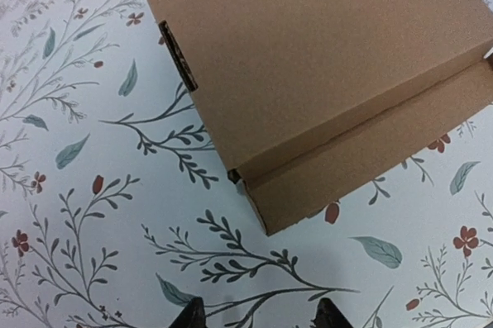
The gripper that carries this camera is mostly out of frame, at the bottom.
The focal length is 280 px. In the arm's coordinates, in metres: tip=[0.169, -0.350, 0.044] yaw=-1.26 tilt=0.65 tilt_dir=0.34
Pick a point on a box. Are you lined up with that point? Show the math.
Box: pixel (321, 77)
Going straight down, the gripper lands at: (263, 290)
Error right in the image ≈ 0.026 m
Error up in the image ≈ 0.096 m
Image right, in the arm's axes = (cos(yaw), sin(yaw)) = (cos(-1.26), sin(-1.26)) = (0.306, -0.952)
Image up, in the arm's axes = (-sin(yaw), cos(yaw)) = (0.952, 0.306)
Move = error right · image right + error up · image up = 0.026 · (0.306, -0.952) + 0.096 · (0.952, 0.306) = (0.099, 0.005) m
Goal = tip + move = (0.169, -0.350) + (0.099, 0.005) = (0.268, -0.345) m
Length of the move = √(0.099² + 0.005²) = 0.099 m
Lined up (within 0.02 m)? 0.099 ≥ 0.02, so no
